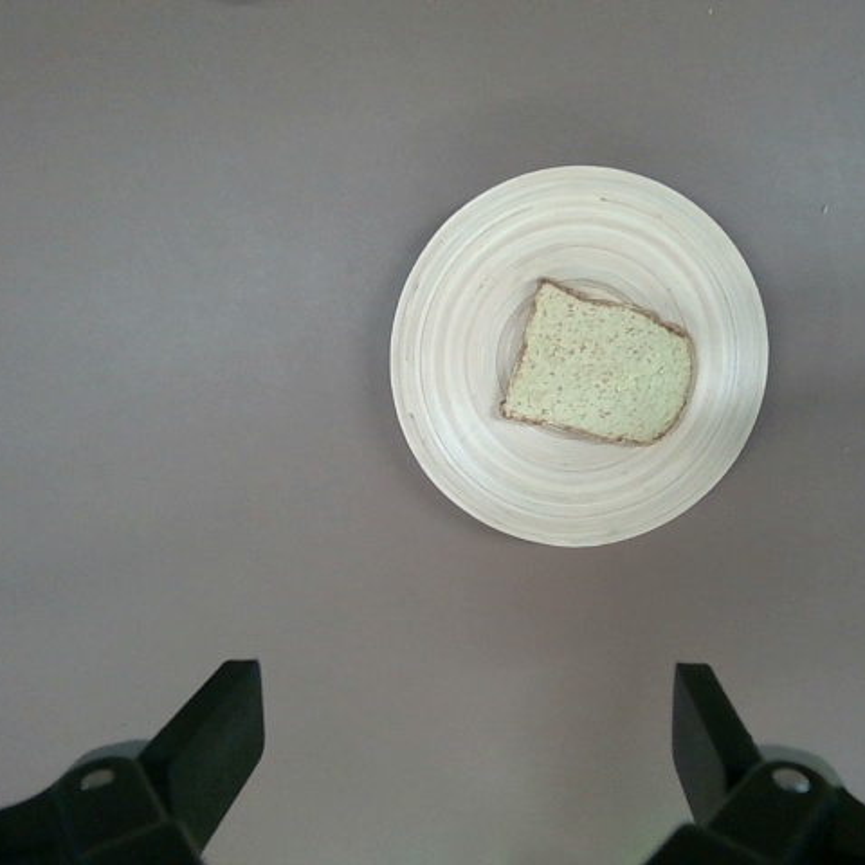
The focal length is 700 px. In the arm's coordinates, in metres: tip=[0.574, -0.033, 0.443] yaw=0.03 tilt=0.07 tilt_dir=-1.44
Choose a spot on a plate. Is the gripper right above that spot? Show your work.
Plate: pixel (455, 361)
Spot straight below the gripper: (496, 433)
Offset right in the image ≈ -0.032 m
Offset up in the image ≈ 0.061 m
Image right, in the arm's axes = (cos(yaw), sin(yaw)) = (cos(0.03), sin(0.03)) = (1.000, 0.030)
Image up, in the arm's axes = (-sin(yaw), cos(yaw)) = (-0.030, 1.000)
Move = offset right × image right + offset up × image up = -0.032 × (1.000, 0.030) + 0.061 × (-0.030, 1.000) = (-0.034, 0.060) m
Target = tip + move = (0.574, -0.033) + (-0.034, 0.060) = (0.540, 0.027) m
Distance to move = √((-0.034)² + 0.060²) = 0.069 m
Lined up (within 0.02 m)? 0.069 ≥ 0.02, so no
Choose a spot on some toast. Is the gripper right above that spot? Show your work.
Toast: pixel (597, 366)
Spot straight below the gripper: (496, 433)
Offset right in the image ≈ 0.083 m
Offset up in the image ≈ 0.055 m
Image right, in the arm's axes = (cos(yaw), sin(yaw)) = (cos(0.03), sin(0.03)) = (1.000, 0.030)
Image up, in the arm's axes = (-sin(yaw), cos(yaw)) = (-0.030, 1.000)
Move = offset right × image right + offset up × image up = 0.083 × (1.000, 0.030) + 0.055 × (-0.030, 1.000) = (0.081, 0.057) m
Target = tip + move = (0.574, -0.033) + (0.081, 0.057) = (0.655, 0.024) m
Distance to move = √(0.081² + 0.057²) = 0.099 m
Lined up (within 0.02 m)? 0.099 ≥ 0.02, so no
